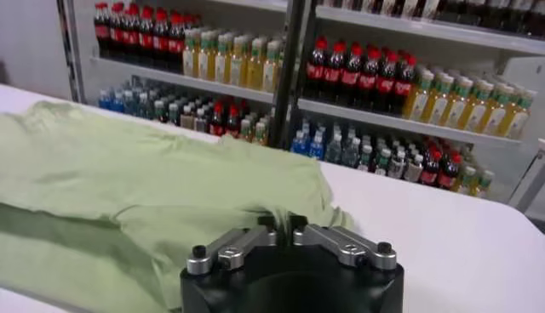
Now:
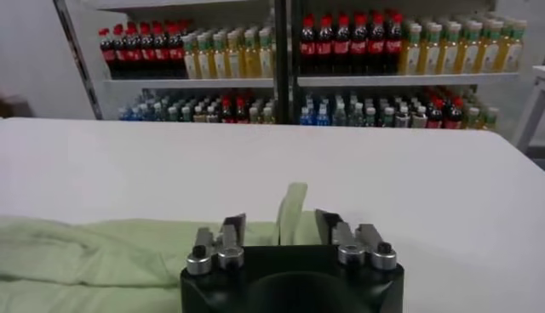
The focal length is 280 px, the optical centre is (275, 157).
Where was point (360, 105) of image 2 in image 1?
[357, 141]
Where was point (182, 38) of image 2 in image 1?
[185, 32]
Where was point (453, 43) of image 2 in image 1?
[461, 98]
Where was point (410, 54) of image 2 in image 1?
[418, 99]
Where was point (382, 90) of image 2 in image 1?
[381, 130]
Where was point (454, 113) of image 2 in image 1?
[450, 169]
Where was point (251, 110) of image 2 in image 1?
[243, 122]
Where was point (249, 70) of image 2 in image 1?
[250, 80]
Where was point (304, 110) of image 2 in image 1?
[299, 133]
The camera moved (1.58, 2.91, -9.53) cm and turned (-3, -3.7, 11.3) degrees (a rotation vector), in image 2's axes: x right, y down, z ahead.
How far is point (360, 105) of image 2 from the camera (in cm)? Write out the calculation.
Match in image 1: (357, 141)
Lens distortion: small
Without the rotation = (357, 141) rotated by (3, 3.7, -11.3) degrees = (371, 108)
Parallax in x = 371 - 360 = 11 px
Pixels from centre = 371 - 275 = 96 px
Depth = (focal length × move right - pixels from centre × move ahead) / parallax = (280 × 1.58 - 96 × (-9.53)) / 11 = (442.4 - (-914.88)) / 11 = 1357.28 / 11 = 123.4 cm
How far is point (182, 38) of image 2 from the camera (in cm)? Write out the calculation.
Match in image 1: (185, 32)
Lens distortion: small
Without the rotation = (185, 32) rotated by (3, 3.7, -11.3) degrees = (179, 36)
Parallax in x = 179 - 182 = -3 px, too small to triangulate
Depth ≈ 127.4 cm
